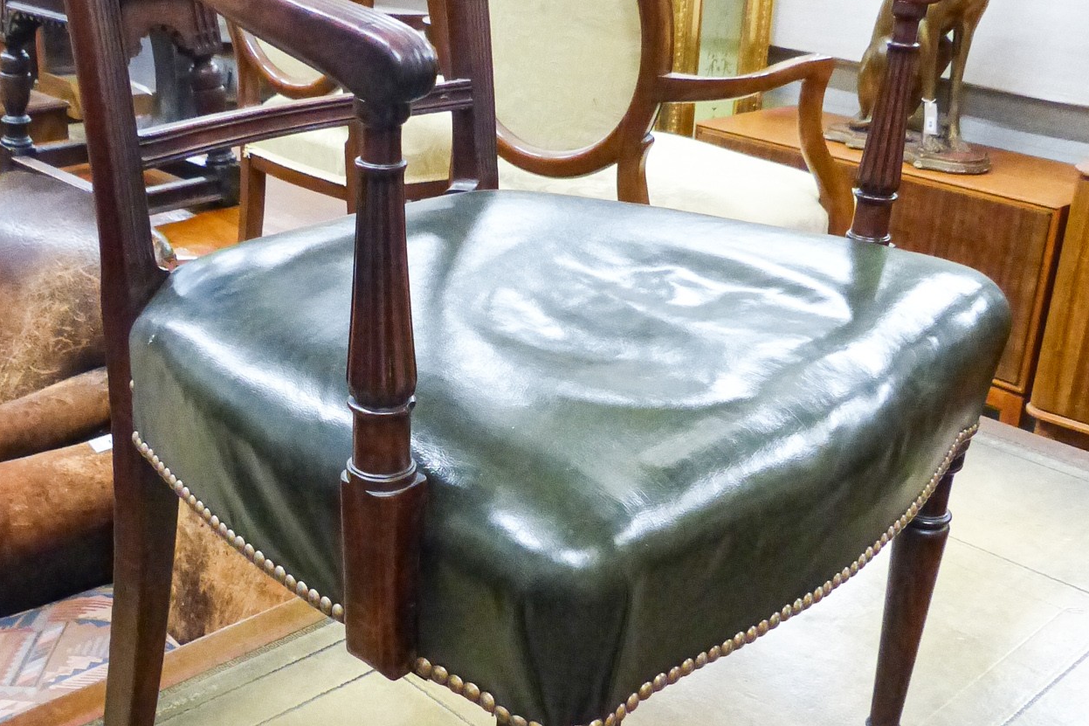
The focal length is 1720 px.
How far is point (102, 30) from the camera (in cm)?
119.1
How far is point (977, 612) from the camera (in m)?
1.779
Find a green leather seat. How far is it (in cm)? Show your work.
Position in the image: (582, 422)
Edge pixels: (139, 422), (975, 422)
Size in pixels = 975 - 139 = 836 px
Real size ~ 53.2 cm
Depth = focal length * real size / size in pixels = 1720 * 53.2 / 836 = 109.5 cm
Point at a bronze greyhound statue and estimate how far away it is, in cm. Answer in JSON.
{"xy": [960, 3], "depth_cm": 311.2}
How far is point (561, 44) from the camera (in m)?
2.430
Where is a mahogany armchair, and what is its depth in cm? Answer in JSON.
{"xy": [479, 300], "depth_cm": 119.0}
